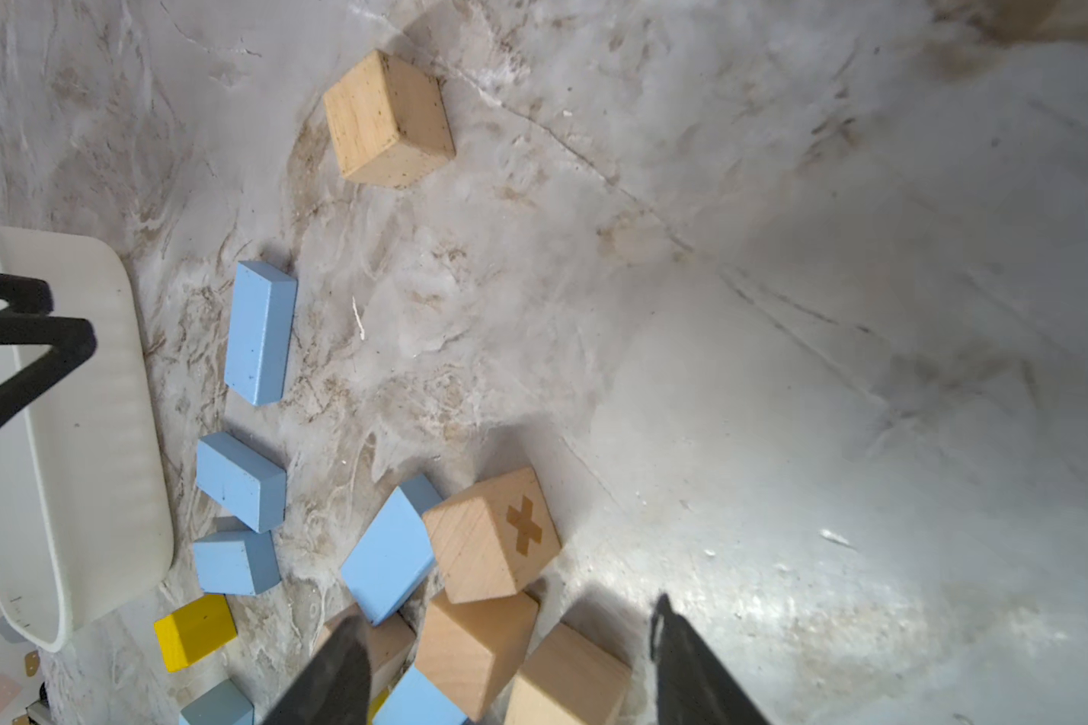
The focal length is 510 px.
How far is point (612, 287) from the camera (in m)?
0.161
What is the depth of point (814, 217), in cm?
13.0
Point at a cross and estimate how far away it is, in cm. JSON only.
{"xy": [521, 520], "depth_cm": 16.8}
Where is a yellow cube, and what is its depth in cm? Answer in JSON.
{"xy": [191, 631], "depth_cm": 29.8}
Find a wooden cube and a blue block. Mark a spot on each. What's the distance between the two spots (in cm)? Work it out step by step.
Wooden cube: at (384, 101), depth ≈ 16.3 cm
Blue block: at (242, 479), depth ≈ 26.4 cm
Offset in the image plane ≈ 16.8 cm
Depth offset = 26.4 - 16.3 = 10.1 cm
Total distance = sqrt(offset in the image plane^2 + depth offset^2) = sqrt(16.8^2 + 10.1^2) = 19.6 cm
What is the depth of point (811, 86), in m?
0.127
